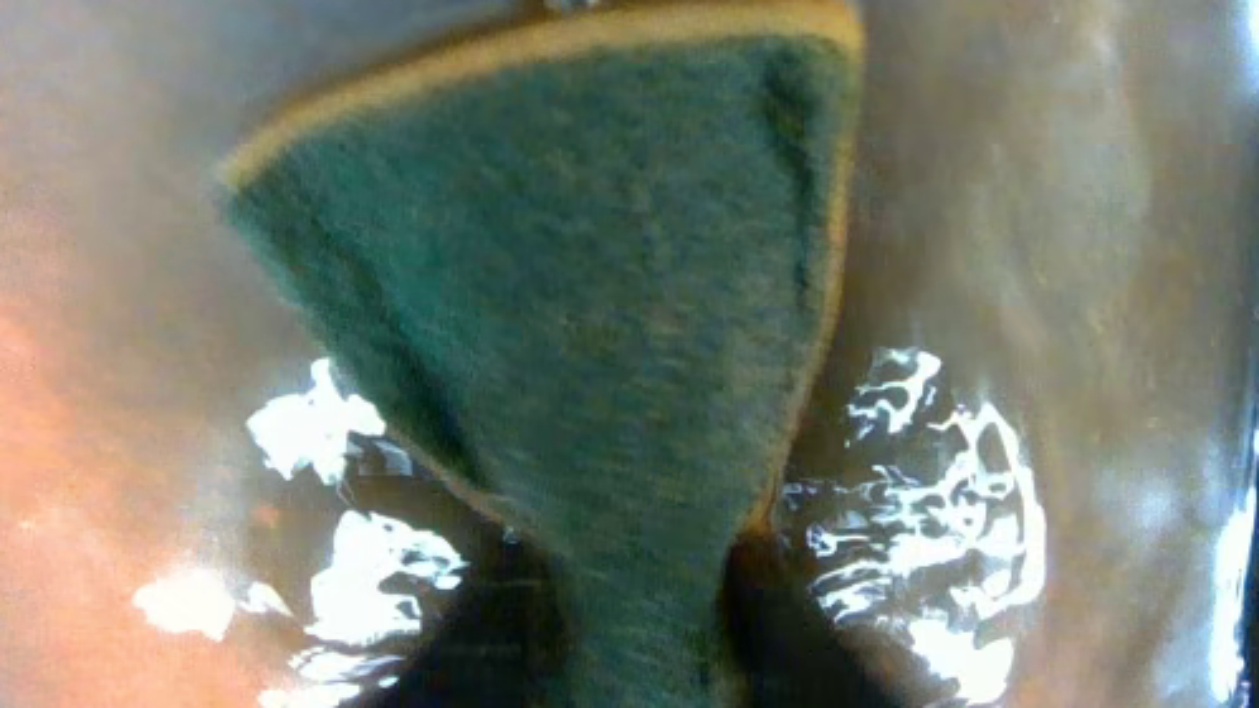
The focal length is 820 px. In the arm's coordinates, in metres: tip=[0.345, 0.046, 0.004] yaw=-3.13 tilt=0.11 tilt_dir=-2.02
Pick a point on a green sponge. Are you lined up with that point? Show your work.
Green sponge: at (595, 251)
Spot straight below the gripper: (633, 573)
Error right in the image ≈ -0.004 m
Error up in the image ≈ 0.037 m
Image right, in the arm's axes = (cos(yaw), sin(yaw)) = (cos(-3.13), sin(-3.13)) = (-1.000, -0.012)
Image up, in the arm's axes = (-sin(yaw), cos(yaw)) = (0.012, -1.000)
Move = error right × image right + error up × image up = -0.004 × (-1.000, -0.012) + 0.037 × (0.012, -1.000) = (0.004, -0.037) m
Goal = tip + move = (0.345, 0.046) + (0.004, -0.037) = (0.349, 0.009) m
Length of the move = √(0.004² + (-0.037)²) = 0.037 m
Lined up (within 0.02 m)? 0.037 ≥ 0.02, so no
